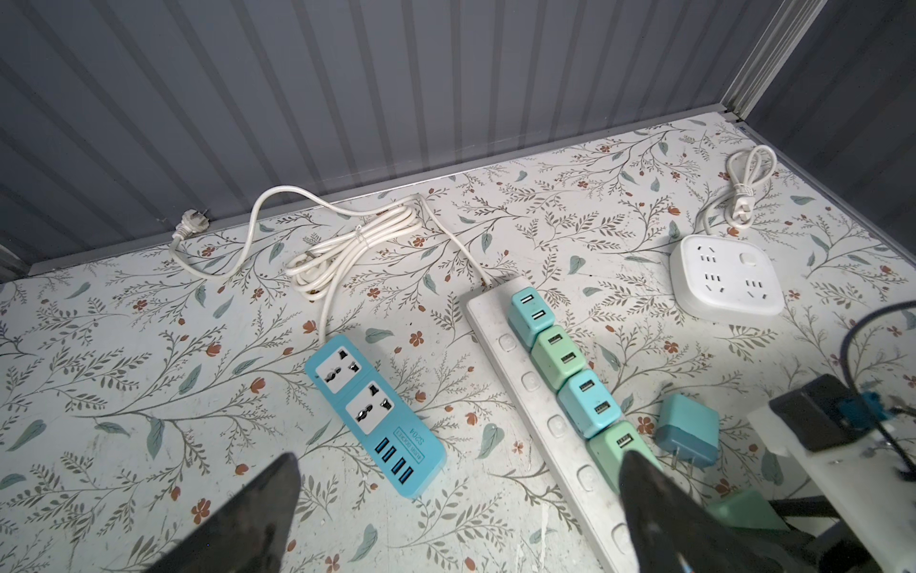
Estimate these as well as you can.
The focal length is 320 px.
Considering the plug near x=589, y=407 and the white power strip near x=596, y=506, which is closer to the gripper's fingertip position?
plug

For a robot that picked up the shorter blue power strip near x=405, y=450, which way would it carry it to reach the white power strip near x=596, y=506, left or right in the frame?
right

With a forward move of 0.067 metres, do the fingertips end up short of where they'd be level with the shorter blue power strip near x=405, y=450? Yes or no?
yes

